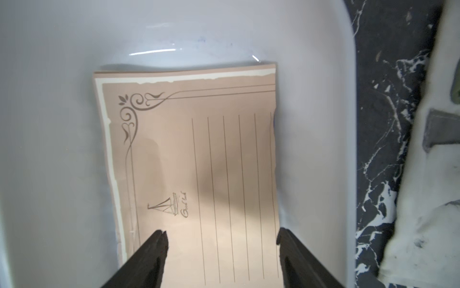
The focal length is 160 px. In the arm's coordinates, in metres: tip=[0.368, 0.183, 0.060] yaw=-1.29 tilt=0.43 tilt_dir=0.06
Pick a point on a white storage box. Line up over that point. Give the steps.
White storage box: at (57, 124)
Going straight down, the gripper lands at: (219, 210)
Gap right in the picture: about -0.120 m
Gap up in the picture: about 0.063 m
Picture right, in the arm's axes = (cos(yaw), sin(yaw)) = (cos(-1.29), sin(-1.29)) = (0.277, -0.961)
Picture up, in the arm's axes = (-sin(yaw), cos(yaw)) = (0.961, 0.277)
Move = gap right * picture right + gap up * picture up = -0.120 * (0.277, -0.961) + 0.063 * (0.961, 0.277) = (0.027, 0.133) m
New position = tip + move = (0.368, 0.183) + (0.027, 0.133) = (0.395, 0.316) m
Distance to move = sqrt(0.027^2 + 0.133^2) = 0.136 m
Lined up already (within 0.02 m)? 0.136 >= 0.02, so no
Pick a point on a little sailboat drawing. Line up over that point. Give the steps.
Little sailboat drawing: at (163, 206)
Going straight down, the gripper lands at: (219, 210)
Gap right in the picture: about -0.045 m
Gap up in the picture: about 0.003 m
Picture right, in the arm's axes = (cos(yaw), sin(yaw)) = (cos(-1.29), sin(-1.29)) = (0.277, -0.961)
Picture up, in the arm's axes = (-sin(yaw), cos(yaw)) = (0.961, 0.277)
Move = gap right * picture right + gap up * picture up = -0.045 * (0.277, -0.961) + 0.003 * (0.961, 0.277) = (-0.010, 0.044) m
New position = tip + move = (0.368, 0.183) + (-0.010, 0.044) = (0.358, 0.227) m
Distance to move = sqrt((-0.010)^2 + 0.044^2) = 0.045 m
Lined up already (within 0.02 m)? 0.045 >= 0.02, so no
